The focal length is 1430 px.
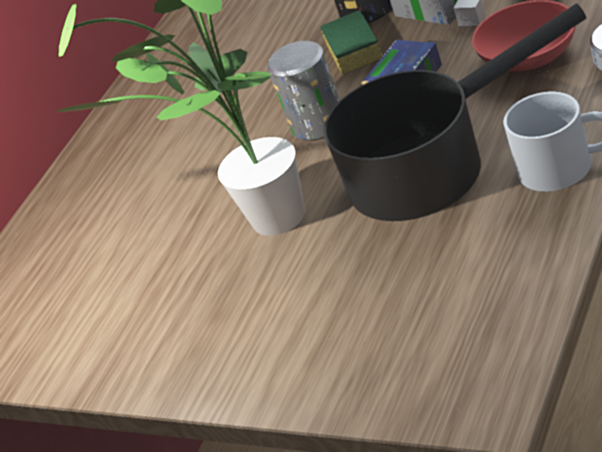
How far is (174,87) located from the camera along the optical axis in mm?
1604

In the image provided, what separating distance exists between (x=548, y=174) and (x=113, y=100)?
19.59 inches

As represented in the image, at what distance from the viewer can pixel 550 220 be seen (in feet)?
5.185

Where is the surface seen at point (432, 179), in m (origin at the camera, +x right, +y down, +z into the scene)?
(0.149, -0.053, 1.625)

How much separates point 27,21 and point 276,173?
0.496 meters

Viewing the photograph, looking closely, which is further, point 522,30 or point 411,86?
point 522,30

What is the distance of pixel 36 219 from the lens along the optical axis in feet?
6.237

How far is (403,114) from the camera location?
176.0 cm

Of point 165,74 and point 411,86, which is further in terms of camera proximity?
point 411,86

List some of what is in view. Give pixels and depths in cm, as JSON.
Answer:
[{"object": "block", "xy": [469, 12], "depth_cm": 192.3}, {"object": "pot", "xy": [413, 122], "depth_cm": 176.7}]

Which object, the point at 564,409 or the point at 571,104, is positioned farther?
the point at 564,409

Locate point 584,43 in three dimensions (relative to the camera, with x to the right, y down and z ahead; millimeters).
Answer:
(362, -232, 1822)

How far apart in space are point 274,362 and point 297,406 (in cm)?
7.9

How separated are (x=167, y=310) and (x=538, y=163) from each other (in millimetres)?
459

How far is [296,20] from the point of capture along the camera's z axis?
6.872 ft

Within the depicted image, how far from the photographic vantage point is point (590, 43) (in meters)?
1.762

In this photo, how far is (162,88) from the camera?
206.4 centimetres

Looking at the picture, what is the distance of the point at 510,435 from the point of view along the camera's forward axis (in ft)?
4.466
